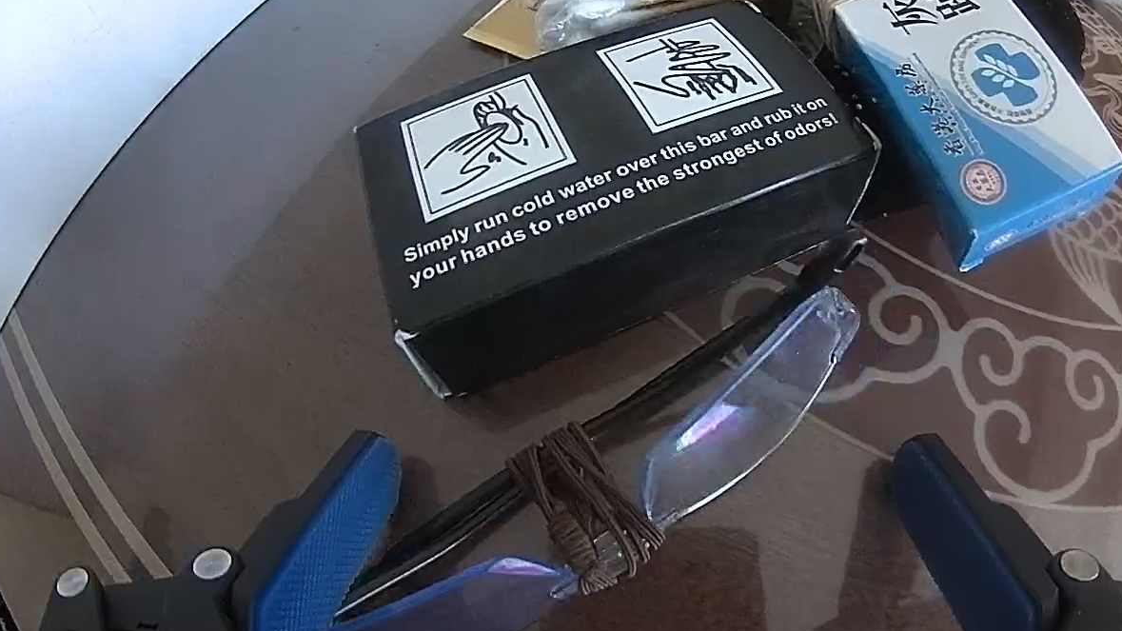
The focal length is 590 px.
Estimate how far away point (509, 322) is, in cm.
10.5
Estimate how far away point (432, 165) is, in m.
0.112
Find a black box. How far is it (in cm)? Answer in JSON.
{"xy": [564, 197], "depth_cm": 10.7}
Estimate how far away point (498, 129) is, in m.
0.116
